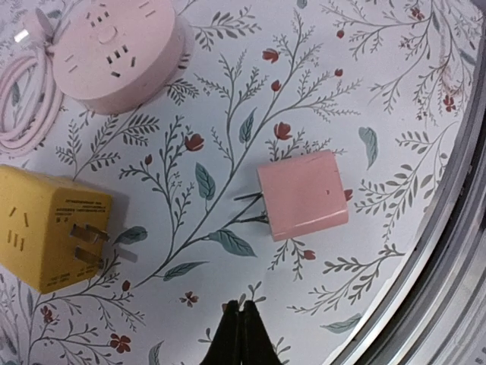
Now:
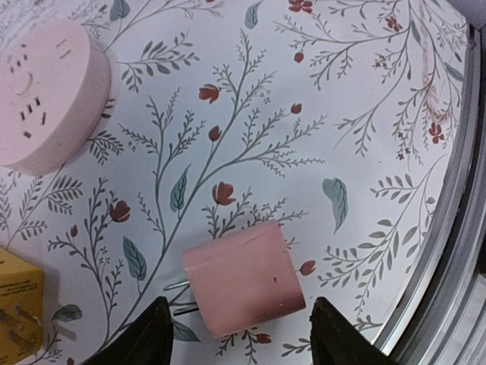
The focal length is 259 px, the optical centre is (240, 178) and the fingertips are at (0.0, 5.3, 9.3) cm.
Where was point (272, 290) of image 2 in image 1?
[325, 200]
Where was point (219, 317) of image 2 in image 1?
[283, 220]
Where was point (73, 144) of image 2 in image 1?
[154, 87]
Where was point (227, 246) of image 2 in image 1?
[292, 162]
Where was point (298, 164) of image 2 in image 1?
[340, 114]
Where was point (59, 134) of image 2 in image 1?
[148, 75]
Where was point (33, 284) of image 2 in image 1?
[103, 207]
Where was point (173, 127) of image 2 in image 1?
[242, 78]
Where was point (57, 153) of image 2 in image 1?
[139, 93]
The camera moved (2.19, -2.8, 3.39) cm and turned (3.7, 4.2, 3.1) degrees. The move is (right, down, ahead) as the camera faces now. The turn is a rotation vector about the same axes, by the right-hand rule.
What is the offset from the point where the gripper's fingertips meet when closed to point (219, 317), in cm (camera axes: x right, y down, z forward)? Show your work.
Match in image 1: (283, 220)
Lens distortion: too large to triangulate
Estimated depth ≈ 9.6 cm
Right of the camera ≈ -0.9 cm
Down from the camera ≈ 5.7 cm
Offset = (right, down, depth) - fingertips = (-0.9, 5.7, 9.6) - (0.0, 5.3, 9.3) = (-0.9, 0.4, 0.3) cm
Between the fingers? yes
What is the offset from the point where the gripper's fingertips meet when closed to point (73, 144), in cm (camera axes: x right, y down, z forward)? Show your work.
Match in image 1: (154, 87)
Lens distortion: too large to triangulate
Estimated depth ≈ 12.3 cm
Right of the camera ≈ -9.3 cm
Down from the camera ≈ -1.9 cm
Offset = (right, down, depth) - fingertips = (-9.3, -1.9, 12.3) - (0.0, 5.3, 9.3) = (-9.3, -7.2, 3.0) cm
Between the fingers? no
